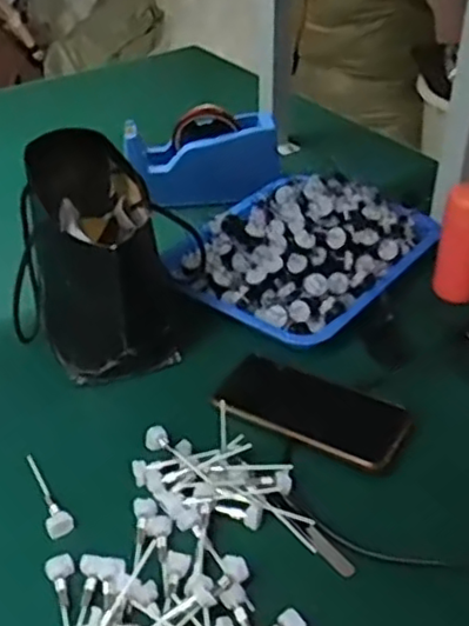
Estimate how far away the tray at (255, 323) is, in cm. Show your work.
Edges: (164, 260), (438, 224)
Actual span ~ 29.7 cm
Apparent span = sqrt((438 - 164)**2 + (260 - 224)**2) = 276 px
Focal length ~ 750 px
Distance = focal length * actual span / apparent span = 750 * 29.7 / 276 = 80.7 cm
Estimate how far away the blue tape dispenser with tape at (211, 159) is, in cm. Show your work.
Edges: (127, 160), (278, 150)
Actual span ~ 19.3 cm
Apparent span = sqrt((278 - 127)**2 + (160 - 150)**2) = 151 px
Distance = focal length * actual span / apparent span = 750 * 19.3 / 151 = 95.9 cm
